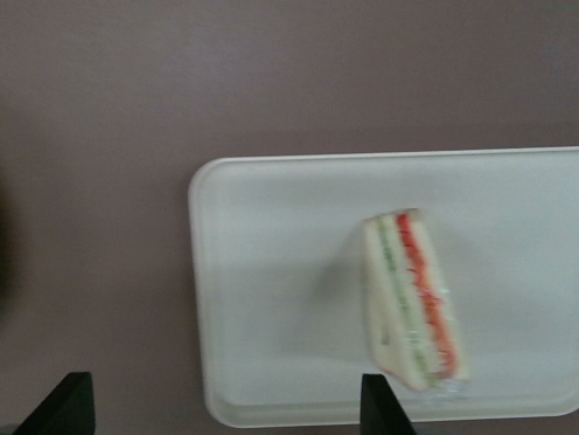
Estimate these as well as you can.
Query: Work out how far point (x=246, y=412) is from the camera's viewpoint. Answer in meters. Use a full sentence.
Result: Point (x=246, y=412) appears at a camera distance of 0.44 meters.
Query: What is the true 3D distance from point (x=314, y=434) to point (x=384, y=218)? Answer in meters. Use a full sentence.
Result: A straight line from point (x=314, y=434) to point (x=384, y=218) would be 0.24 meters long.
Query: Point (x=384, y=218) is how far from the camera? Answer in meters. Use a full sentence.
Result: Seen from the camera, point (x=384, y=218) lies at a depth of 0.40 meters.
Query: Quick one: depth of point (x=410, y=39)? Answer in meters. Use a full sentence.
Result: The camera depth at point (x=410, y=39) is 0.37 meters.
